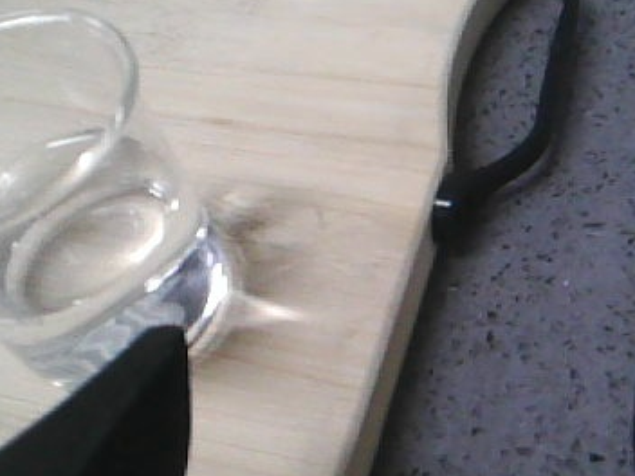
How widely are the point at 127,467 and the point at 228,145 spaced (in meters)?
0.128

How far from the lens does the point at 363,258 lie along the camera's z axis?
188mm

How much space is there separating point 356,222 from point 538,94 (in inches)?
2.75

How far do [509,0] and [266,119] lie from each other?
0.284ft

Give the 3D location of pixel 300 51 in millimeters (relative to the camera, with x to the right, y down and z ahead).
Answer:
(-5, -49, 231)

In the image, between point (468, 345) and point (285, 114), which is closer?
point (468, 345)

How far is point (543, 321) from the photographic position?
19.1 cm

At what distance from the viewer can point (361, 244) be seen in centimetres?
19.0

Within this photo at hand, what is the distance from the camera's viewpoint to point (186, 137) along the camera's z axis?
0.220 m

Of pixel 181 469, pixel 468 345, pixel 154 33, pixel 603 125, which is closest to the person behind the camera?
pixel 181 469

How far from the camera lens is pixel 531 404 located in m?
0.181

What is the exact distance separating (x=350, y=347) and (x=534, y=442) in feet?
0.135

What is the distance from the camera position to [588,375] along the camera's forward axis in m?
0.182

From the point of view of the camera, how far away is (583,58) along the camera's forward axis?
23.2 cm

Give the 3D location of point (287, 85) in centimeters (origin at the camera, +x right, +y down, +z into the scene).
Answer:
(-0.8, -3.9, 22.4)

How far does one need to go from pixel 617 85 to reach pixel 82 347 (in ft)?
0.478

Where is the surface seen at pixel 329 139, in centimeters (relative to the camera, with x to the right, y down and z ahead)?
(0.3, -2.3, 21.0)

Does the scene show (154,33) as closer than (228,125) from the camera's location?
No

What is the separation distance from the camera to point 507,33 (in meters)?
0.244

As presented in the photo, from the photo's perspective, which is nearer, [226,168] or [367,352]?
[367,352]

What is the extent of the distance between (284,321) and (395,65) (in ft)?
0.246

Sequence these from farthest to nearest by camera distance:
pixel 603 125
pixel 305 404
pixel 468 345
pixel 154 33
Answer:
pixel 154 33
pixel 603 125
pixel 468 345
pixel 305 404

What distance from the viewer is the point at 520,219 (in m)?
0.207
